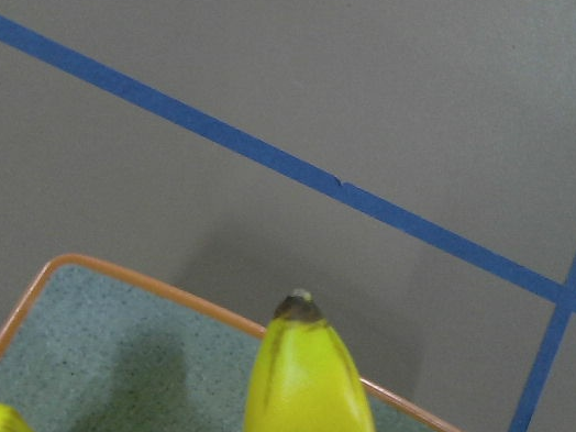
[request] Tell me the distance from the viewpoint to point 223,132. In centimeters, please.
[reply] 23.5
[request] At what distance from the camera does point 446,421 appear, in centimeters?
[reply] 25.3
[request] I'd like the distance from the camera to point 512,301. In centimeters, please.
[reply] 26.2
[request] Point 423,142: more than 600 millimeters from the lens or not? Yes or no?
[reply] no
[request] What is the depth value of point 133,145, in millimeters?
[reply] 227
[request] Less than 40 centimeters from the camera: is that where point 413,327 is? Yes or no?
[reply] yes
